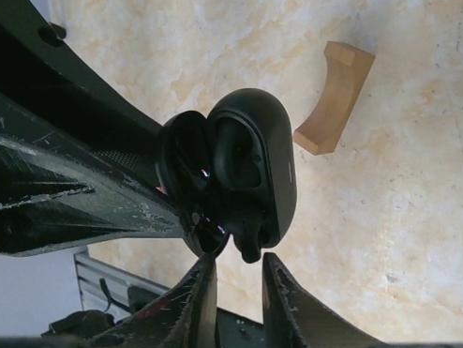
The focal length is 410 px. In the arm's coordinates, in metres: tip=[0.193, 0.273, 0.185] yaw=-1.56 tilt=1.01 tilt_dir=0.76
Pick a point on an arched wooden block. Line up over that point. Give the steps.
Arched wooden block: at (318, 135)
Going straight down, the gripper lands at: (251, 256)
Gap right in the image ~ -0.080 m (measured in the arm's xy plane; from this camera angle, the point appears right of the landing spot)
Gap up in the image ~ 0.040 m
Image right, in the arm's axes = (cos(yaw), sin(yaw)) = (cos(-1.56), sin(-1.56)) = (0.011, -1.000)
Image up, in the arm's axes = (-sin(yaw), cos(yaw)) = (1.000, 0.011)
Move = gap right * image right + gap up * image up = -0.080 * (0.011, -1.000) + 0.040 * (1.000, 0.011) = (0.039, 0.080) m
Target = tip + move = (0.193, 0.273) + (0.039, 0.080) = (0.232, 0.353) m
Distance to move = sqrt(0.039**2 + 0.080**2) = 0.089 m
Lined up to begin with (within 0.02 m)? 0.089 >= 0.02, so no
